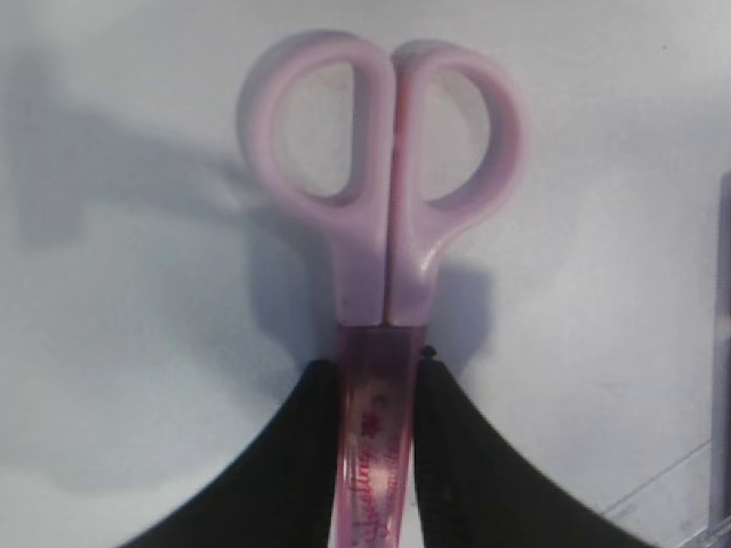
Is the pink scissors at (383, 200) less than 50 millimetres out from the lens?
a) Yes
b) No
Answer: b) No
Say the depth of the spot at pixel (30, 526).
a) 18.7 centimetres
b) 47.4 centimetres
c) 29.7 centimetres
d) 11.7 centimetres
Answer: d) 11.7 centimetres
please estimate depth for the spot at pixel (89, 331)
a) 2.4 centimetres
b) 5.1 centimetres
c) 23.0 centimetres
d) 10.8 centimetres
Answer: d) 10.8 centimetres
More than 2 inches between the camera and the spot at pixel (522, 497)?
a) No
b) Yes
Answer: b) Yes
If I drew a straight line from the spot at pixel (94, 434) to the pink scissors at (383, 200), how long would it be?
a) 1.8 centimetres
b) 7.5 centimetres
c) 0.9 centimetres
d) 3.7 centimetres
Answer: b) 7.5 centimetres
